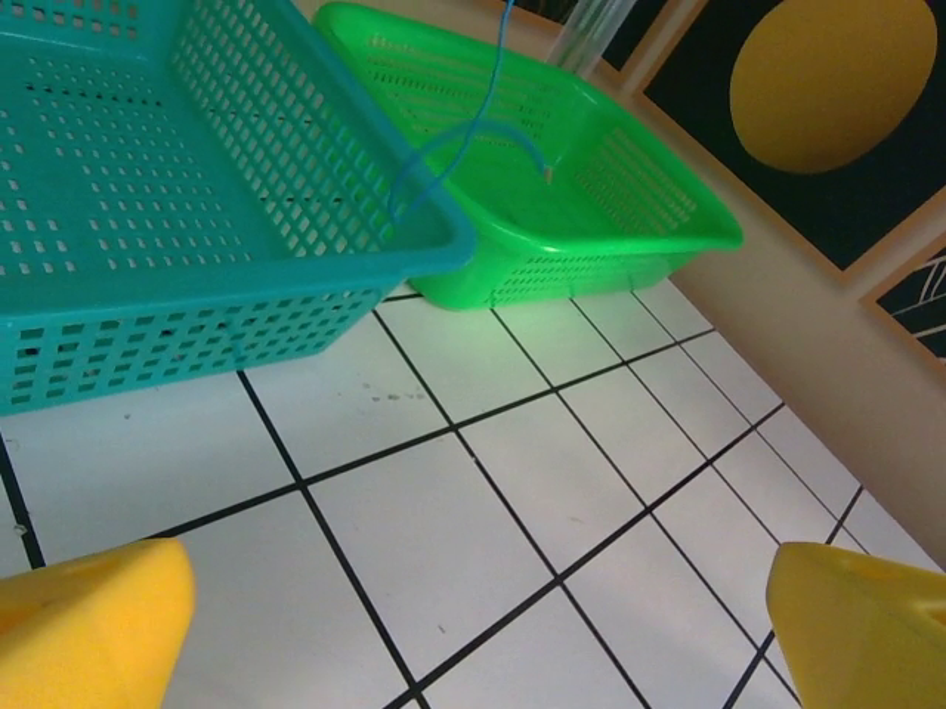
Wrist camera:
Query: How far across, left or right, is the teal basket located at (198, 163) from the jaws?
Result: 17.7 centimetres to the left
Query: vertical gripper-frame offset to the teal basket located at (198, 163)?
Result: 1.9 centimetres up
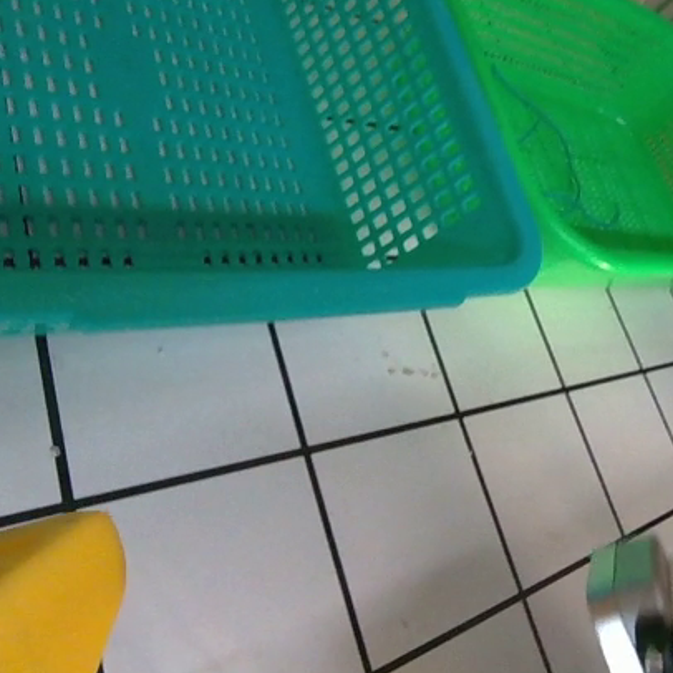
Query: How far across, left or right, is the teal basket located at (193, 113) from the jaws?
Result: 13.0 centimetres to the left
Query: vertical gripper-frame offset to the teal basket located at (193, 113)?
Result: 1.1 centimetres up
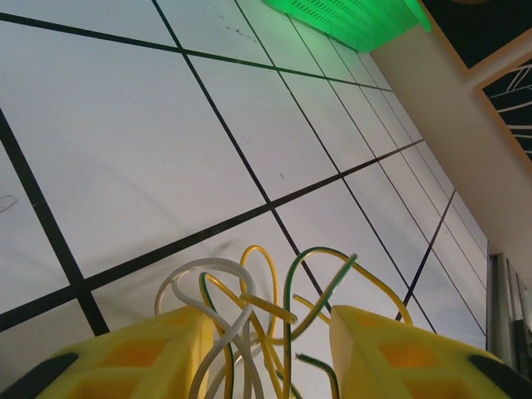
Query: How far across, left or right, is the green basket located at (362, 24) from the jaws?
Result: 12.1 centimetres to the right
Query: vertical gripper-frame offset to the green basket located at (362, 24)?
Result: 8.9 centimetres up
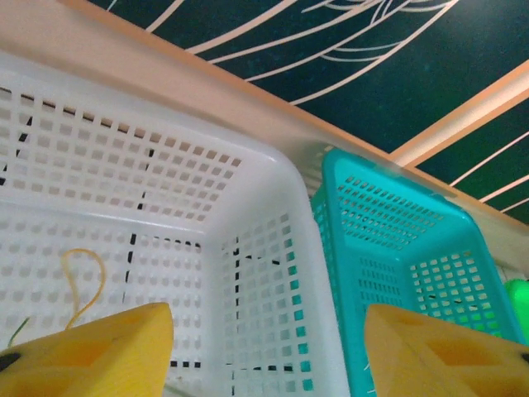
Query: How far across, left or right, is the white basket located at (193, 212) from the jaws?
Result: 6.4 centimetres to the left
